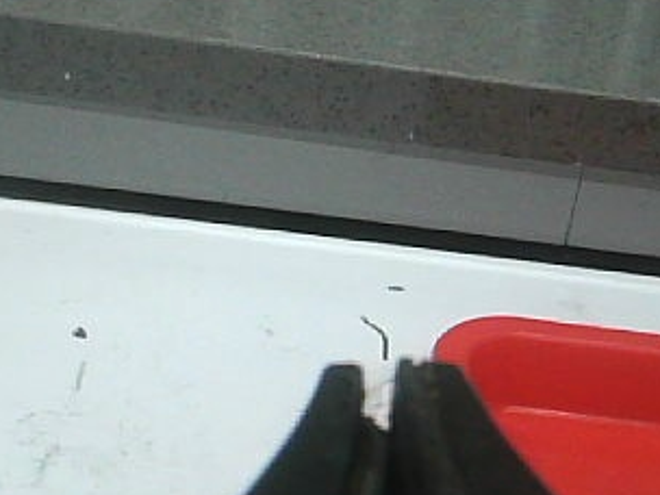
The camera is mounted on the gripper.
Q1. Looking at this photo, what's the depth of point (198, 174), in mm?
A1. 548 mm

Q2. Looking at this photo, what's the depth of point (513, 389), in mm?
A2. 429 mm

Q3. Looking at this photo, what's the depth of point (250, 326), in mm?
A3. 470 mm

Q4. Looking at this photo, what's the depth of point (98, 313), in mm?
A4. 467 mm

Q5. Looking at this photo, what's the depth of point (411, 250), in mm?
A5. 546 mm

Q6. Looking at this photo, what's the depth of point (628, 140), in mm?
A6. 514 mm

